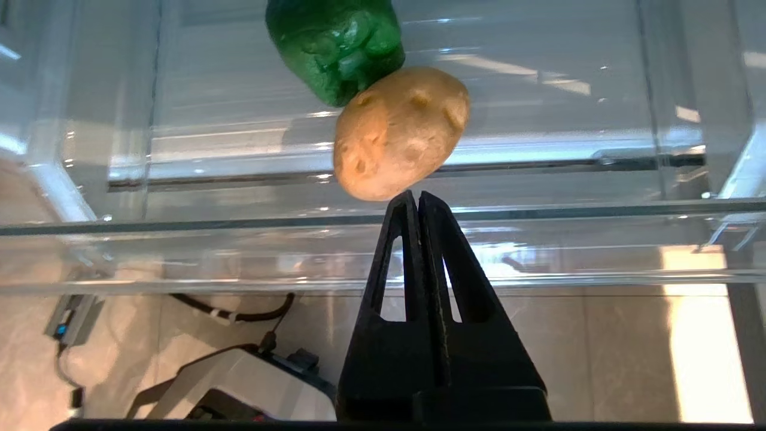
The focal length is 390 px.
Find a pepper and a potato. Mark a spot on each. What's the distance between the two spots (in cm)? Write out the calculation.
Pepper: pixel (336, 36), depth ≈ 23.4 cm
Potato: pixel (403, 120), depth ≈ 22.1 cm
Difference in the image plane ≈ 6.7 cm
Depth difference = 23.4 - 22.1 = 1.3 cm
Total distance = √(difference in the image plane² + depth difference²) = √(6.7² + 1.3²) = 6.8 cm
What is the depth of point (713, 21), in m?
0.23
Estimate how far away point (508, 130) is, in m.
0.29
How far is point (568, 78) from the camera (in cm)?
28.0
